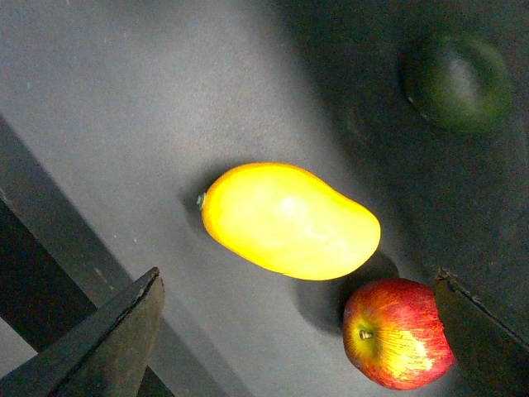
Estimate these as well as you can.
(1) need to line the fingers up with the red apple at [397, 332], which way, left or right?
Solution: My answer: right.
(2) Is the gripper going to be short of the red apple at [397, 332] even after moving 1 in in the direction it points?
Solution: yep
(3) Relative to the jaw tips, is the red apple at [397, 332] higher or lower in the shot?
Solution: The red apple at [397, 332] is lower in the shot.
